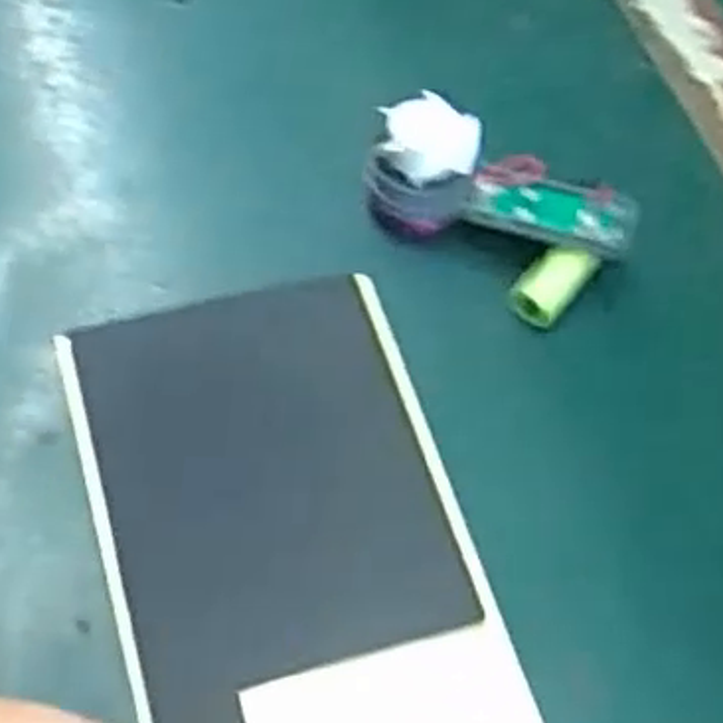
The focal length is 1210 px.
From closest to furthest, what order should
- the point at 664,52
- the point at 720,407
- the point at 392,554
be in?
1. the point at 392,554
2. the point at 720,407
3. the point at 664,52

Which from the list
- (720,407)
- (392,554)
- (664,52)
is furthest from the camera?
(664,52)

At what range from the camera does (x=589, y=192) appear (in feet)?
1.388

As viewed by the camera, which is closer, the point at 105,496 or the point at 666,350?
the point at 105,496

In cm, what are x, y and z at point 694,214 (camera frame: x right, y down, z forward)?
(12.0, -5.4, 44.7)

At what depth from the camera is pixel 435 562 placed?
14.66 inches

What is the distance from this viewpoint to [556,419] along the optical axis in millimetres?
405

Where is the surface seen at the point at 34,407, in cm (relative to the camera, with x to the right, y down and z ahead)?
(-10.4, 1.5, 38.6)

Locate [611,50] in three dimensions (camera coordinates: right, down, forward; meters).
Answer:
(0.101, -0.126, 0.489)

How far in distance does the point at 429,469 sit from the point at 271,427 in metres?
0.051

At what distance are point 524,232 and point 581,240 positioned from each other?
1.9cm

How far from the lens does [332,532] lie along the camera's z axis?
0.375m

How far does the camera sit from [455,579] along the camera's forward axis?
371 mm

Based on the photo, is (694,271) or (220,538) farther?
(694,271)

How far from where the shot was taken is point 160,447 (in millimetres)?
382

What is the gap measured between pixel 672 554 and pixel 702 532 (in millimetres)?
13

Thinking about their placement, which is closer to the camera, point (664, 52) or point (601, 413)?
point (601, 413)

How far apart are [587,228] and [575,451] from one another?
76 millimetres

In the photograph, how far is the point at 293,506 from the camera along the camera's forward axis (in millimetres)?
377

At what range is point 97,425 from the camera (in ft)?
1.260

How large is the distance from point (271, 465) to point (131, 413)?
0.048 metres

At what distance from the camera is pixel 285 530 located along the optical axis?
1.230ft

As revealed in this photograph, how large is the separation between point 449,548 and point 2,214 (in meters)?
0.192
